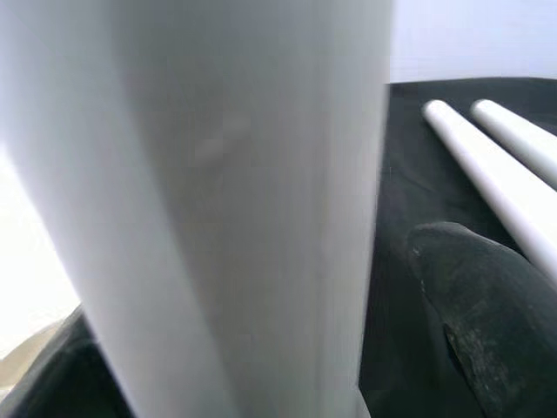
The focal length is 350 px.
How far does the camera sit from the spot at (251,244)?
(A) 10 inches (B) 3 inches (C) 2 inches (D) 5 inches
B
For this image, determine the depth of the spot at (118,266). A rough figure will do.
3 inches
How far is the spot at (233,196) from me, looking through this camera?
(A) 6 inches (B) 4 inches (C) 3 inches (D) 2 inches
C
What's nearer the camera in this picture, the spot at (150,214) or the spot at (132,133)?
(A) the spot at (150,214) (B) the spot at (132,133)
A
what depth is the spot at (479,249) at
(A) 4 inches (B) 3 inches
B
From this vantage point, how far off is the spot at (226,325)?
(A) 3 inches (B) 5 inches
A
